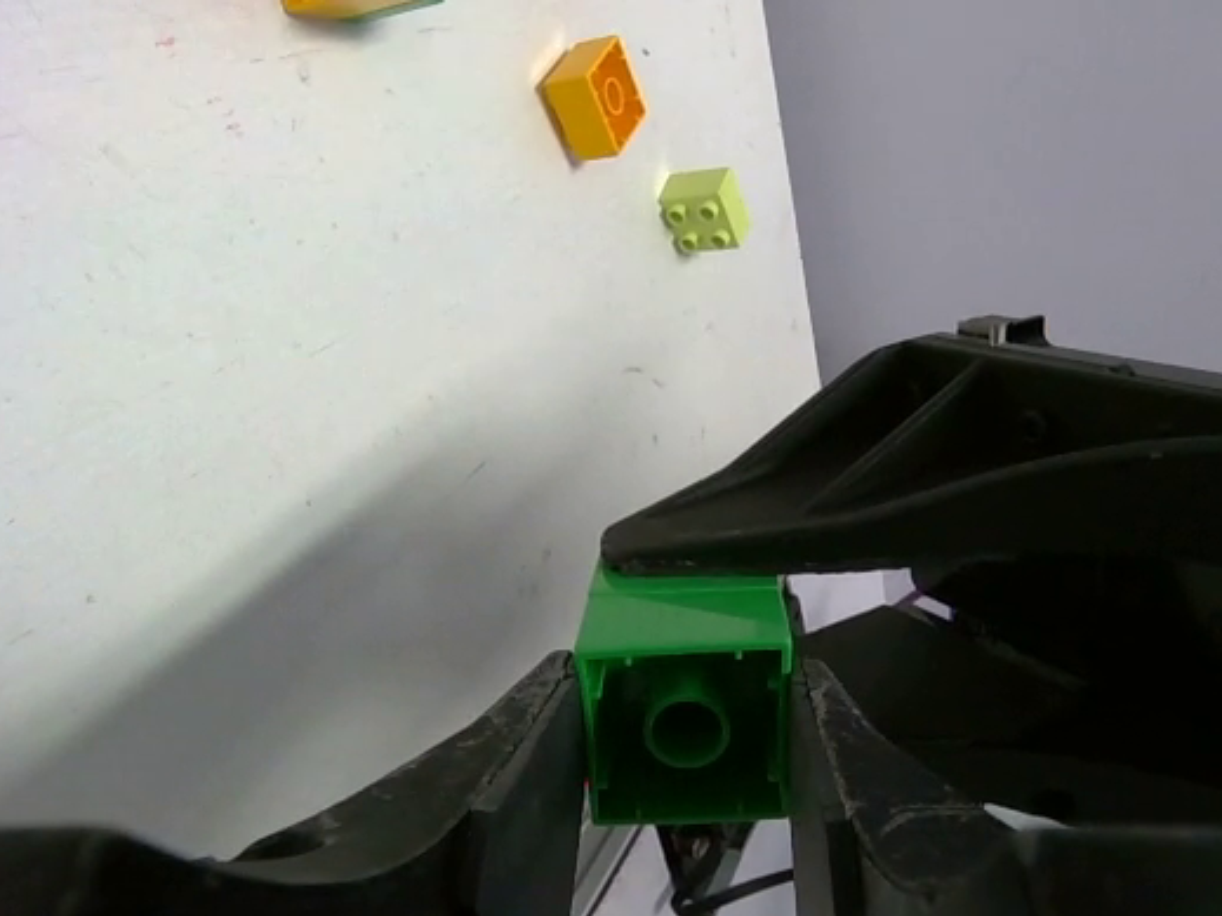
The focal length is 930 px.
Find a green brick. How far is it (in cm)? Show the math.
Pixel: (683, 658)
Edges: (683, 578), (683, 822)
Size in pixels = 822 - 578 = 244 px
Real size ~ 3.9 cm
Depth = focal length * real size / size in pixels = 930 * 3.9 / 244 = 14.9 cm
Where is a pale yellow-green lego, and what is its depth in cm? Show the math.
Pixel: (705, 213)
Edges: (661, 216), (745, 205)
Size in pixels = sqrt((745 - 661)**2 + (216 - 205)**2) = 85 px
Real size ~ 4.0 cm
Depth = focal length * real size / size in pixels = 930 * 4.0 / 85 = 43.8 cm
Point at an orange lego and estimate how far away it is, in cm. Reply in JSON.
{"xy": [589, 93], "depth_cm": 34.0}
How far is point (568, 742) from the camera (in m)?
0.123
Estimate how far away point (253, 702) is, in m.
0.250
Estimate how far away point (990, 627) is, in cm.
20.0
